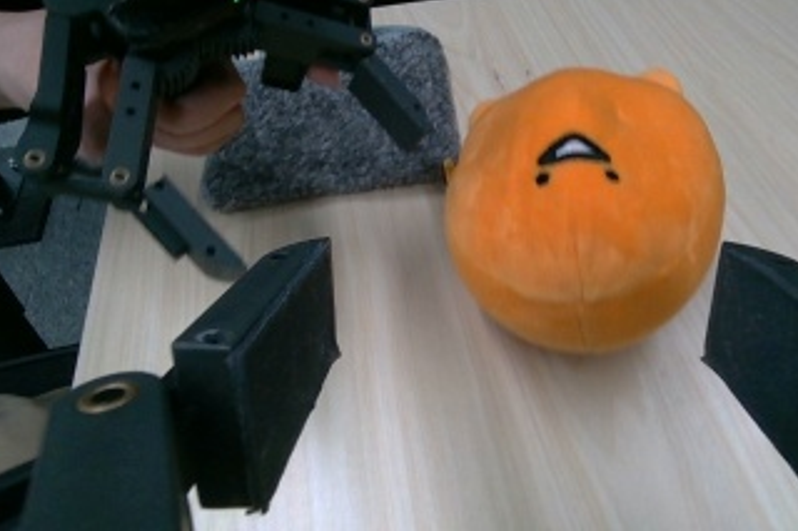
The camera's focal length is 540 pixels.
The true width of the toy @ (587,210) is 4.5in.
